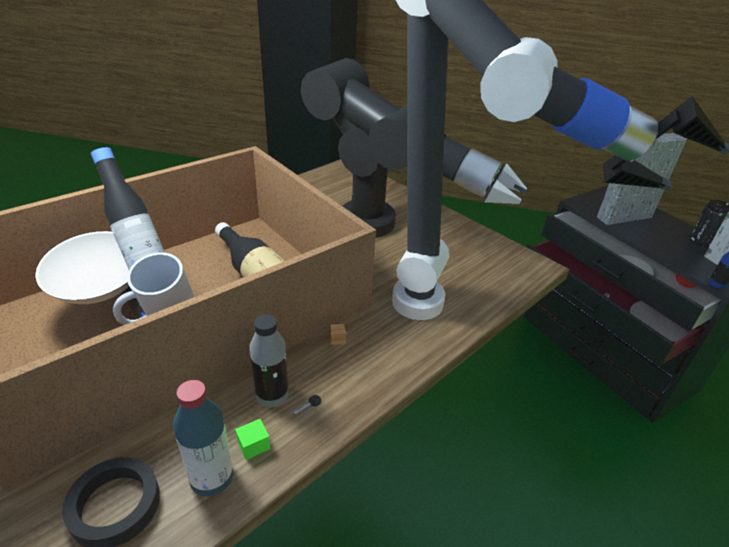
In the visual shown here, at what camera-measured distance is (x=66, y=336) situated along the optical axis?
0.864 m

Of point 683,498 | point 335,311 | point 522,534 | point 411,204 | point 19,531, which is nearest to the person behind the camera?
point 19,531

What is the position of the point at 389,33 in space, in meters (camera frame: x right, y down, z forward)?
(0.131, -1.252, 2.698)

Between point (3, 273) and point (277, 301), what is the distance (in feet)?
1.645

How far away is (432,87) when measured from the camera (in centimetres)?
71.6

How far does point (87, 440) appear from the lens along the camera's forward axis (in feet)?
2.283

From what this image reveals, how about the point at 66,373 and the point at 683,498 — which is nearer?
the point at 66,373

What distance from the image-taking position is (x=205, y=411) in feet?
1.925

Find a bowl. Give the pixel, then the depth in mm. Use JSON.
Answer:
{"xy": [84, 269], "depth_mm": 893}

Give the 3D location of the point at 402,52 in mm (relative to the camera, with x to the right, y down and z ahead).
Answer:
(200, -1170, 2739)

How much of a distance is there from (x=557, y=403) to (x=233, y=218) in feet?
4.658

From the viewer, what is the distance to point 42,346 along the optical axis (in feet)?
2.770

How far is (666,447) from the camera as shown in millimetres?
1804

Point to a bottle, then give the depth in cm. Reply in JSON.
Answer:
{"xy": [126, 211], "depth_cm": 79.2}

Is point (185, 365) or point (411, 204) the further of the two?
point (411, 204)

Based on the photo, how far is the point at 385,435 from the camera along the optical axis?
5.870 ft

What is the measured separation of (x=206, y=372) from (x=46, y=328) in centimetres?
32.4

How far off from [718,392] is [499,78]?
79.56 inches

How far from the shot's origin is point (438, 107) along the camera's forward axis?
28.98 inches

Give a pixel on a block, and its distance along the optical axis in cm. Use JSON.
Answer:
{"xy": [337, 334], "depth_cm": 86.9}
